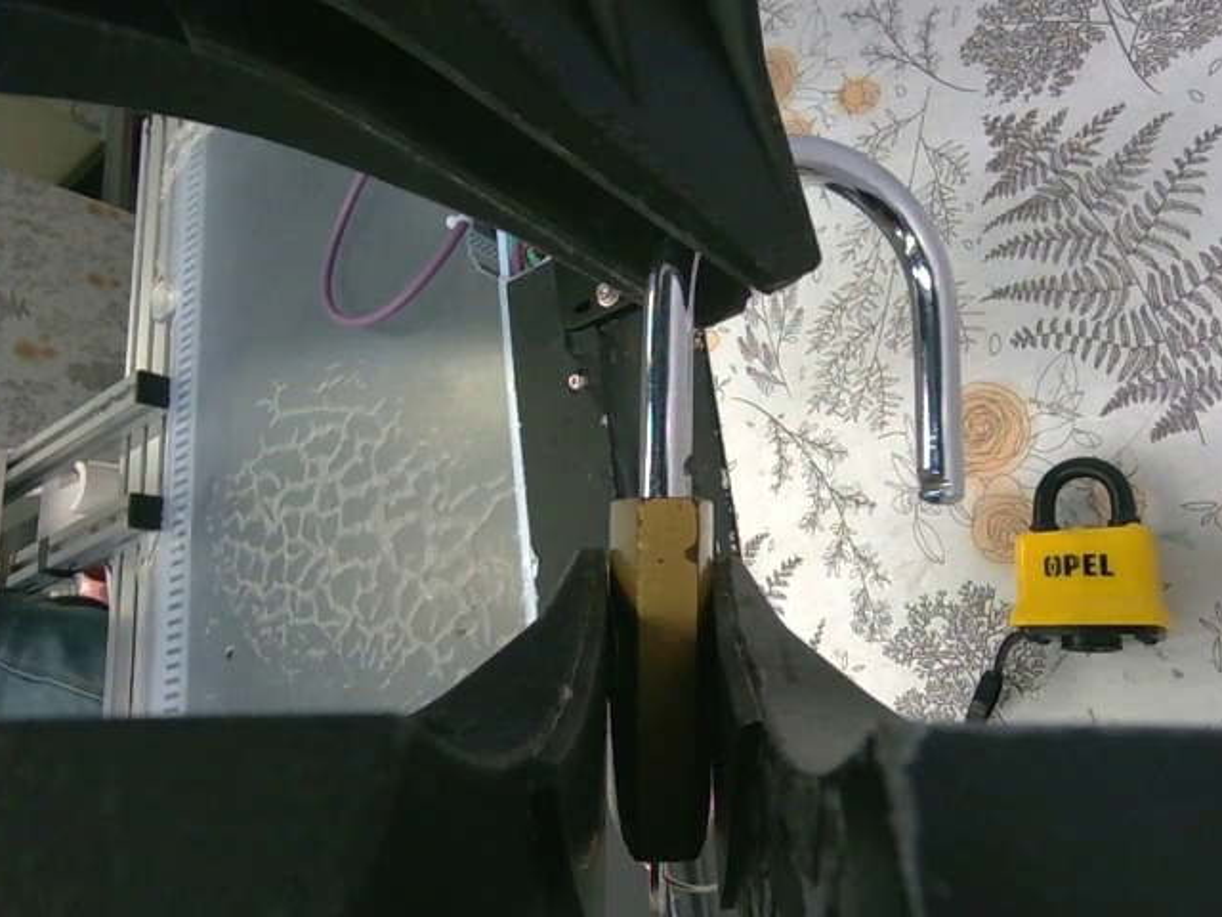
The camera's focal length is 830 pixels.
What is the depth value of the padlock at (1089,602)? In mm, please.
273 millimetres
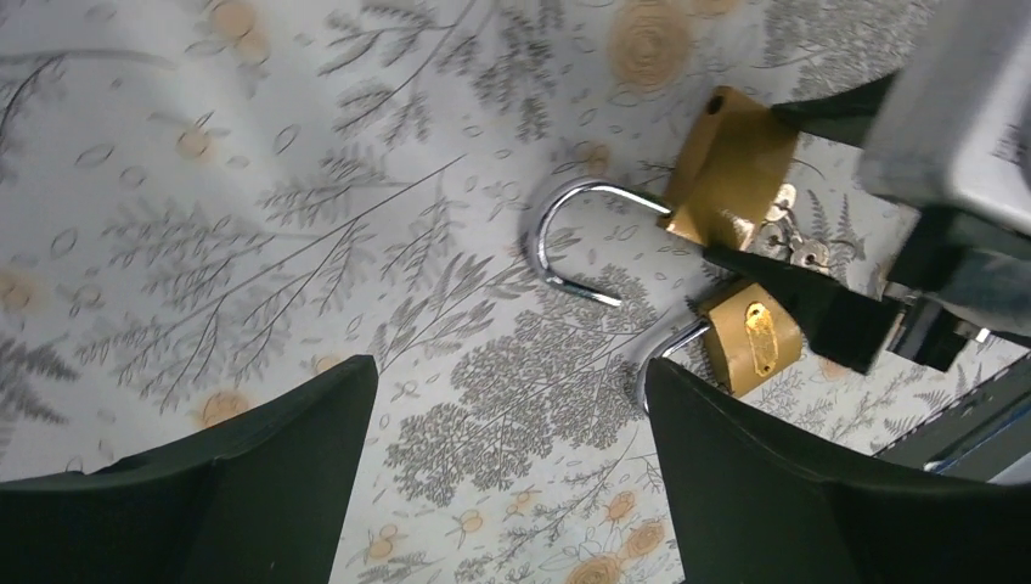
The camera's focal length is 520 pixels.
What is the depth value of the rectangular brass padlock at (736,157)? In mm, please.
233 millimetres
